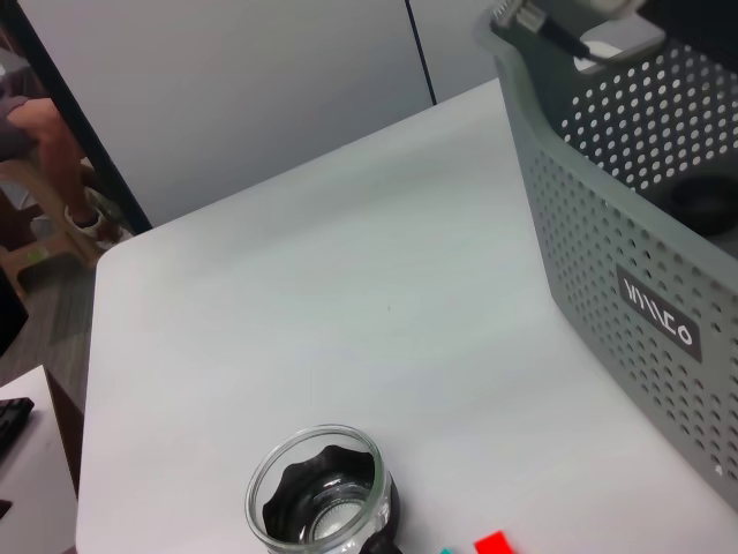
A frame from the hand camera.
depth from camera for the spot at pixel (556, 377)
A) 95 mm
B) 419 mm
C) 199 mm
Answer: B
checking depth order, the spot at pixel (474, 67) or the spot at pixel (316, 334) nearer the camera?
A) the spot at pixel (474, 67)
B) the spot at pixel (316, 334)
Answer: B
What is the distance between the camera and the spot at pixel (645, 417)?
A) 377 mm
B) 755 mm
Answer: A
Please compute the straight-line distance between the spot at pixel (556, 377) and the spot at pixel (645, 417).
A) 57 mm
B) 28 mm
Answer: A
